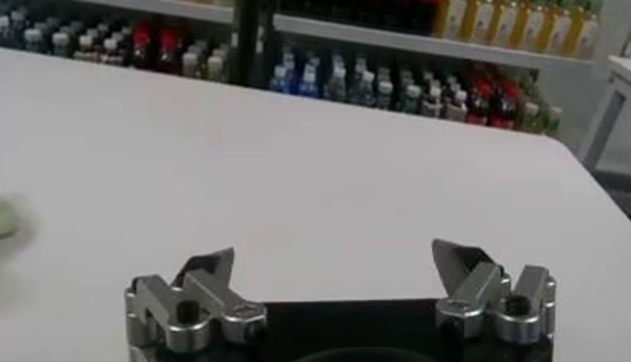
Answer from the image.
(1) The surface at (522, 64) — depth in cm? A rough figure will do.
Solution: 139cm
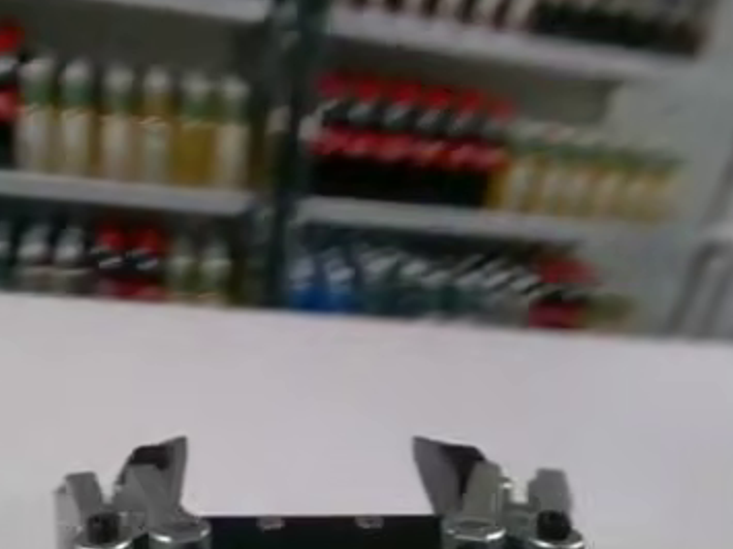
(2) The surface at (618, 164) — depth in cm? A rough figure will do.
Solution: 162cm
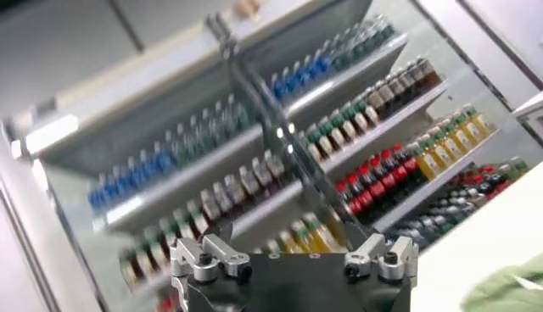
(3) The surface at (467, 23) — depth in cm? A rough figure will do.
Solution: 223cm
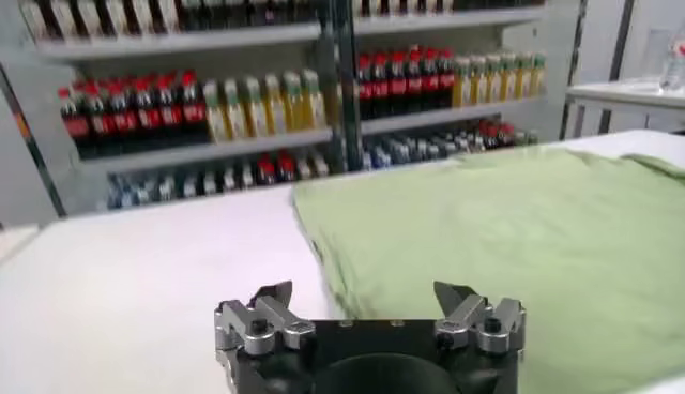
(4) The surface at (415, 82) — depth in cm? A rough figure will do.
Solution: 111cm
